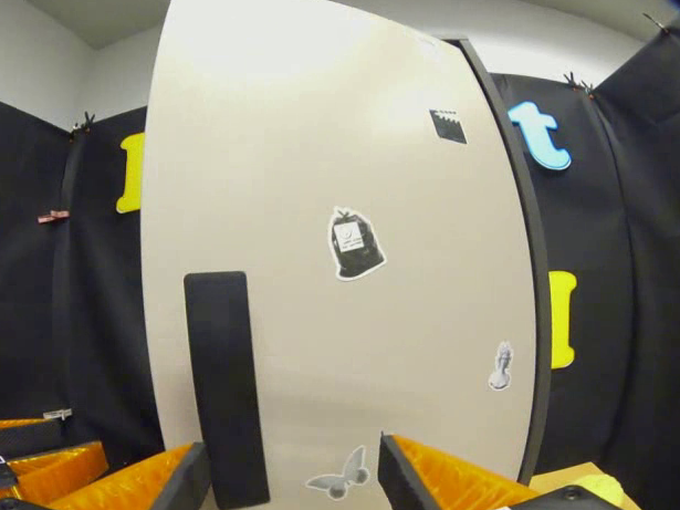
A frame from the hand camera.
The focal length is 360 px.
how far past the point at column 59, row 342 is the point at column 110, row 92, depth-wise
Give it in m.
=> 0.233 m
depth of the point at column 59, row 387
Give it in m.
=> 0.797 m
What's farther from the viewpoint: the point at column 75, row 90 or the point at column 439, row 503?
=> the point at column 75, row 90
Taking the point at column 473, row 474 as the reference, how far behind it is the point at column 537, row 350 in depth in m?
=> 0.232 m
Compute the norm of the vector from the point at column 439, row 503 to the point at column 110, row 92. Give it in m.
=> 1.636 m
Find the distance between the point at column 59, row 387 and the point at column 59, row 342. Give it in m.
=> 0.177 m
What distance separates the point at column 75, row 90 from the point at column 473, row 474 in m?
=> 1.884 m
